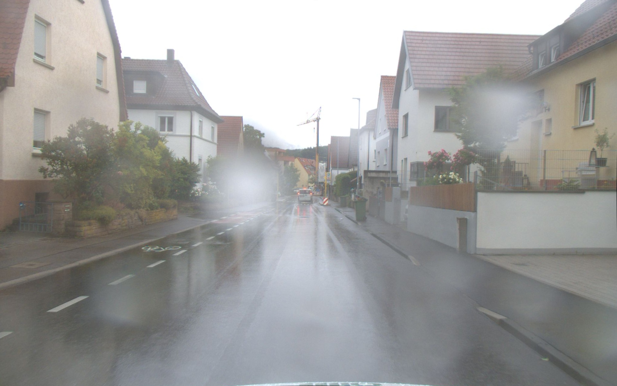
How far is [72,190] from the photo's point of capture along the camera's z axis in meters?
15.5

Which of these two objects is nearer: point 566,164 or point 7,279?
point 7,279

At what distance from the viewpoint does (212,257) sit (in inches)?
1797

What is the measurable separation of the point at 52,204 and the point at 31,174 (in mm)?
2371

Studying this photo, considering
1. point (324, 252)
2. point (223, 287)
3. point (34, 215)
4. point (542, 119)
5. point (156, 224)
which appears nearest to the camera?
point (223, 287)

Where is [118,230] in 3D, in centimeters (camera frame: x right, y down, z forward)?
(-653, 130, 1740)

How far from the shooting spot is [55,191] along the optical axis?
1769 centimetres

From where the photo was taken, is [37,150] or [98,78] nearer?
[37,150]

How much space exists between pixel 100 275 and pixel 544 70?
1629 centimetres

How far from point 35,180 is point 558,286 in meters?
15.3

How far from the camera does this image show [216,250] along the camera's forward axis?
41.6m

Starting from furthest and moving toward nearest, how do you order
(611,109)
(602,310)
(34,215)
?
(34,215), (611,109), (602,310)

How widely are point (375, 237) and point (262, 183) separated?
54.3 meters

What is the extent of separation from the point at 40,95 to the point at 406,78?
22.1 m

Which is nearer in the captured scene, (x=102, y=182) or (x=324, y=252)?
(x=102, y=182)

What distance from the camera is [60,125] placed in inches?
713

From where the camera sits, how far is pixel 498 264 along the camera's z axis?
10582 millimetres

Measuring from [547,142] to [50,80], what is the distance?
17391mm

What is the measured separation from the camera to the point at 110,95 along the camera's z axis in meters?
22.6

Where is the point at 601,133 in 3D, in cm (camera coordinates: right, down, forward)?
(843, -159, 1520)

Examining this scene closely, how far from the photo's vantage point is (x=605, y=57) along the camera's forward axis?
15043mm

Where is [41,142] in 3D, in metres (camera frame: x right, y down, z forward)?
(-9.00, -1.49, 17.20)

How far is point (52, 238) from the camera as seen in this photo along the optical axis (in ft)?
48.0
